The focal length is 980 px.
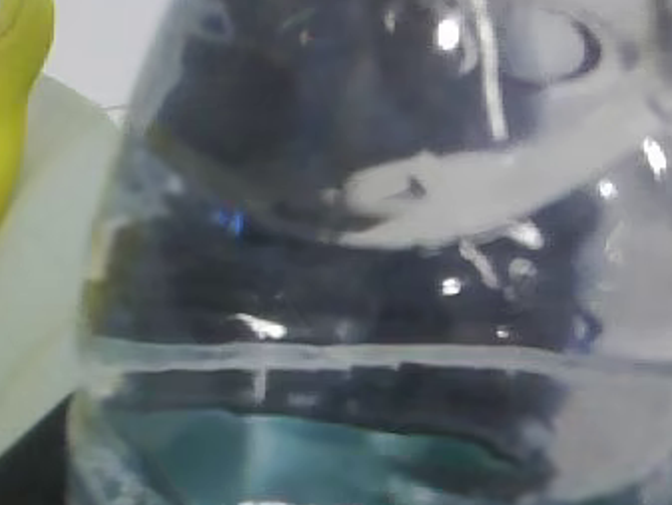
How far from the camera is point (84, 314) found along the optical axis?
20.6 centimetres

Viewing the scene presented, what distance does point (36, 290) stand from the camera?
0.218 metres

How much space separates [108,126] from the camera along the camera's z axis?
0.222m

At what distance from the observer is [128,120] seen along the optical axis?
13.47 inches

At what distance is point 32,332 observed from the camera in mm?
215

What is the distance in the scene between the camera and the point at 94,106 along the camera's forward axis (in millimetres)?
227

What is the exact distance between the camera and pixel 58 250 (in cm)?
21.8
